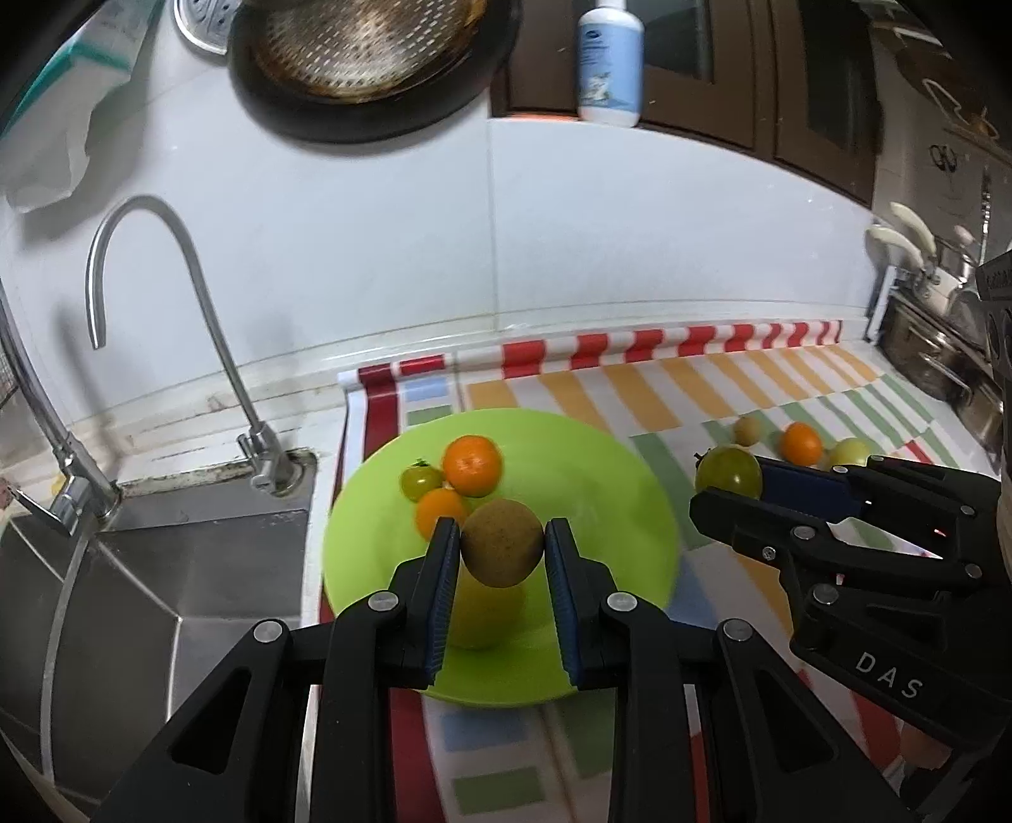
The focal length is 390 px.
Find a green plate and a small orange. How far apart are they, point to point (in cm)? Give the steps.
Green plate: pixel (560, 467), depth ≈ 28.1 cm
Small orange: pixel (472, 461), depth ≈ 24.9 cm
Gap in the image plane ≈ 6.2 cm
Depth gap = 28.1 - 24.9 = 3.2 cm
Total distance = √(gap in the image plane² + depth gap²) = √(6.2² + 3.2²) = 7.0 cm
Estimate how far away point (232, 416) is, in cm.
33.9
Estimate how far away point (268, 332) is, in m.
0.315
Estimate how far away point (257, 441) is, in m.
0.273
